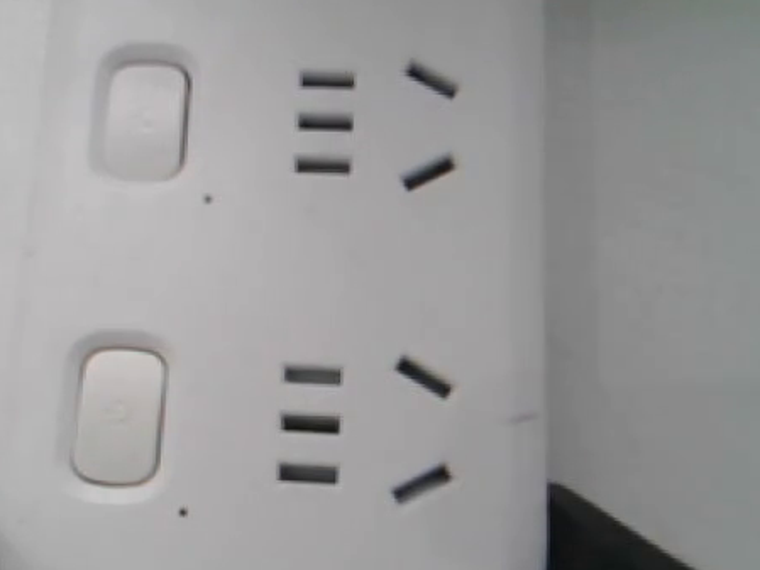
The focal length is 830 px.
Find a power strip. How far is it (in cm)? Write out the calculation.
Location: (263, 550)
Opposite edges: (19, 345), (544, 345)
Span in pixels = 544 - 19 = 525 px
True span ≈ 6.5 cm
Depth = focal length · true span / span in pixels = 830 · 6.5 / 525 = 10.3 cm
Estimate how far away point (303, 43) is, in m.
0.111
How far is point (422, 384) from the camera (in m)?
0.102
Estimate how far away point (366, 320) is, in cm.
10.2
